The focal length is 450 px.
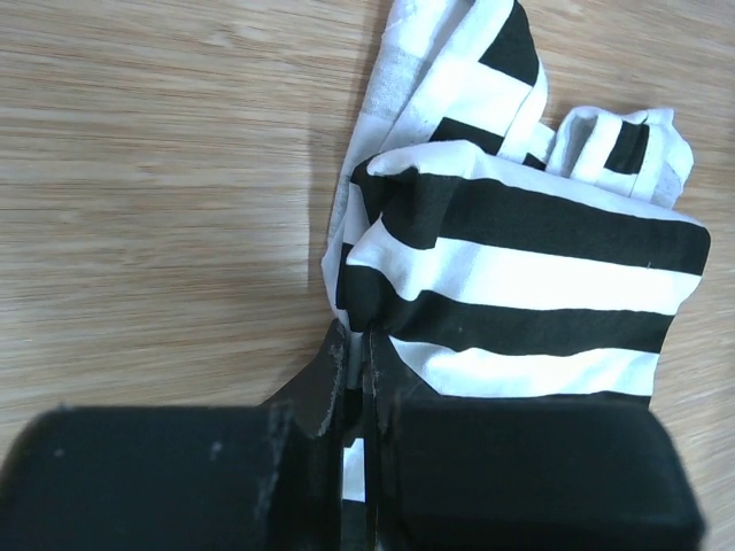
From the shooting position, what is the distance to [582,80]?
17.2cm

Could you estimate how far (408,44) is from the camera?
12.9cm

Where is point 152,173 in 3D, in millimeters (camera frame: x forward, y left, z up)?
(117, 57, 27)

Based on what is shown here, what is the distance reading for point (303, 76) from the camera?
12.7 cm

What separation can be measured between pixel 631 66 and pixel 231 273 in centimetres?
17.6

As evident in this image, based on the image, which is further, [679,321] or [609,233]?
[679,321]

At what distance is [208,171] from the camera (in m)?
0.12

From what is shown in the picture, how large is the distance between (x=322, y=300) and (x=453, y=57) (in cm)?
8.3

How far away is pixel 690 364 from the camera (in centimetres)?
26.1

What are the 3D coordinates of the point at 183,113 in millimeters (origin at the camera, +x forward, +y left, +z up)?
(117, 48, 43)

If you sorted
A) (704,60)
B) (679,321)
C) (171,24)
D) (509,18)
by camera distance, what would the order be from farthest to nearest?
(679,321) → (704,60) → (509,18) → (171,24)

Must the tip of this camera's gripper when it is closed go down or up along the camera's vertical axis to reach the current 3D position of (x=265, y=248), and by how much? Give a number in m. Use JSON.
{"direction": "up", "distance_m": 0.027}

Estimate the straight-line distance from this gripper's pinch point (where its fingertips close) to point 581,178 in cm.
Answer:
9.9

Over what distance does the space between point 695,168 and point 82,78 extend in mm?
252

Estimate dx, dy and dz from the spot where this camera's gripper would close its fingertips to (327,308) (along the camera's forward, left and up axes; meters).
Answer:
(0.000, 0.010, 0.008)

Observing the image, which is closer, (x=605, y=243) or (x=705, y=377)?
(x=605, y=243)

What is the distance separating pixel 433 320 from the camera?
0.14 m

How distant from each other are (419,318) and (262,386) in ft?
0.18

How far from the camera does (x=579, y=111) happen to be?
6.51 inches

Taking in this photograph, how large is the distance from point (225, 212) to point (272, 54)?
0.149 feet

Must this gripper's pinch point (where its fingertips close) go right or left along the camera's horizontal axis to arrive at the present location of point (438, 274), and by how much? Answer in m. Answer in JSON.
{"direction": "right", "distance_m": 0.024}

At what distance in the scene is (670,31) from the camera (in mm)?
186

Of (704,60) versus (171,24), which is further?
(704,60)

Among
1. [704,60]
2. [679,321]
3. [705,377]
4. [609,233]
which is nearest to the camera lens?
[609,233]

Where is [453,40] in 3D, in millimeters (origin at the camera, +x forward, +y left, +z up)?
(128, -24, 68)

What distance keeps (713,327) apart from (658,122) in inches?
6.00

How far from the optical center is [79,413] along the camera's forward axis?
0.110 ft
